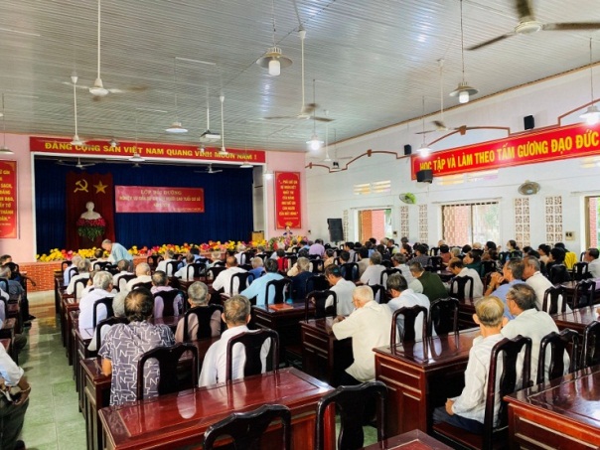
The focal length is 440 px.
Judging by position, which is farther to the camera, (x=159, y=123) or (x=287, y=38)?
(x=159, y=123)

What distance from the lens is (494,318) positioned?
2473mm

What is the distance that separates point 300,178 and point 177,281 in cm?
907

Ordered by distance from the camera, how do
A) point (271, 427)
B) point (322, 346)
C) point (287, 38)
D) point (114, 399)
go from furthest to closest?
point (287, 38) > point (322, 346) > point (114, 399) > point (271, 427)

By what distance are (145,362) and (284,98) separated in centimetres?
765

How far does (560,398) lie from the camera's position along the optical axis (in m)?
2.03

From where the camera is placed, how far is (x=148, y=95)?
28.4 ft

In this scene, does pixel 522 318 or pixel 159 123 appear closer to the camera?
pixel 522 318

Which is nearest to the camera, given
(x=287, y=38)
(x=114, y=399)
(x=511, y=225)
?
(x=114, y=399)

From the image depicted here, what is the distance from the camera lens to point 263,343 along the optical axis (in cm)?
265

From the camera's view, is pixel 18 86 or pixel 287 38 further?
pixel 18 86

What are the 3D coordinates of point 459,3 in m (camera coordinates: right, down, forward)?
(1.94, -2.69, 5.32)

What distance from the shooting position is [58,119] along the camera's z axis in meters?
10.2

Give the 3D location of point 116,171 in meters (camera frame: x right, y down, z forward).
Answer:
(-6.16, -1.80, 14.74)

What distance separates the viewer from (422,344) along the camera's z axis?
3076 millimetres

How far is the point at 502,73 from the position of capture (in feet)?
26.5

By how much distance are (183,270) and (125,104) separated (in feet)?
12.9

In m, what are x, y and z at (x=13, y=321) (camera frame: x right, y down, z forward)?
(-2.84, 0.96, 4.35)

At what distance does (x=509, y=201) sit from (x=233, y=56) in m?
6.43

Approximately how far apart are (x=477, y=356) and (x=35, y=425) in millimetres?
3464

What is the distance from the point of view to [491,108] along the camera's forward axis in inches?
380

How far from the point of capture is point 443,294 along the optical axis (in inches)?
189

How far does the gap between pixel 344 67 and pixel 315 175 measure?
8177mm
